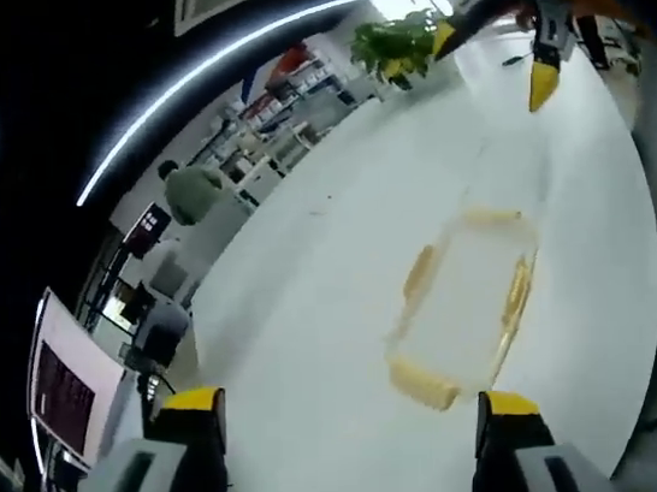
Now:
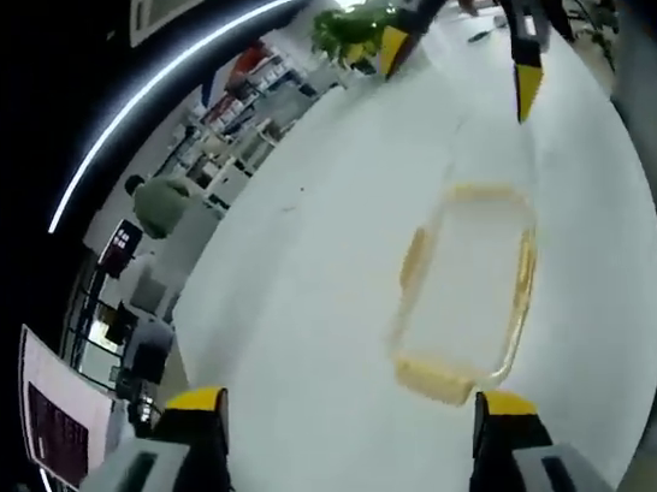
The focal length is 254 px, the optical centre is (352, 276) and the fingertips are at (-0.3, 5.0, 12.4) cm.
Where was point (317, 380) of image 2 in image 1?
[318, 377]
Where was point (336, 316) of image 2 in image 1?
[343, 319]
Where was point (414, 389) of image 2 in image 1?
[405, 392]
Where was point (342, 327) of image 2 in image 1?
[348, 329]
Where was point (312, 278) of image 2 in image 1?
[327, 281]
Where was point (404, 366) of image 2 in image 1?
[398, 370]
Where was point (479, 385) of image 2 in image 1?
[464, 392]
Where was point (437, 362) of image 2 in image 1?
[429, 368]
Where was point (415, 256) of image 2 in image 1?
[421, 270]
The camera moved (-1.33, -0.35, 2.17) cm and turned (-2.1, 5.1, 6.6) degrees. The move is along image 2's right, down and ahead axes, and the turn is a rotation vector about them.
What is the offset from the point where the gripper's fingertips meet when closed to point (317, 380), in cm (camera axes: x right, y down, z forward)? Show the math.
Match in image 1: (318, 377)
Lens distortion: too large to triangulate
Depth: about 25.2 cm
Right of the camera: about -3.8 cm
Down from the camera: about 11.1 cm
Offset = (right, down, depth) - fingertips = (-3.8, 11.1, 25.2) - (-0.3, 5.0, 12.4) = (-3.5, 6.1, 12.8) cm
Between the fingers? no
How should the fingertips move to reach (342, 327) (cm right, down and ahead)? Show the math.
Match in image 1: (348, 329)
Lens distortion: small
With the camera's turn undone = (348, 329) rotated by (2.1, -5.1, -6.6) degrees = (331, 321)
Disparity in x = 331 - 342 = -11 px
Pixels from centre = 331 - 352 = -21 px
Depth = (focal length * move right - pixels from centre * move ahead) / disparity = (254 * (-1.33) - (-21) * 2.17) / (-11) = (-337.82 - (-45.57)) / (-11) = -292.25 / (-11) = 26.6 cm
Right of the camera: about -1.1 cm
Down from the camera: about 5.5 cm
Offset = (right, down, depth) - fingertips = (-1.1, 5.5, 26.6) - (-0.3, 5.0, 12.4) = (-0.8, 0.5, 14.2) cm
Between the fingers? no
